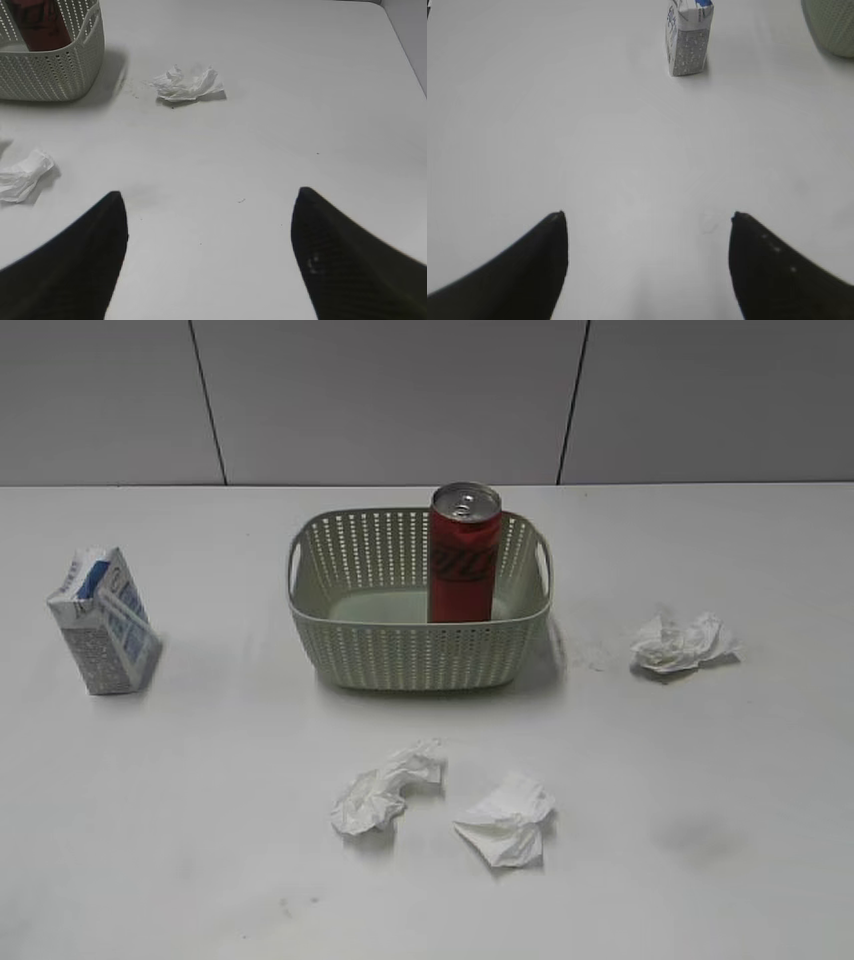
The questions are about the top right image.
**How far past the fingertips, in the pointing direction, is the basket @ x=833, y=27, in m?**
0.305 metres

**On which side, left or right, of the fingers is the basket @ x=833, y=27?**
right

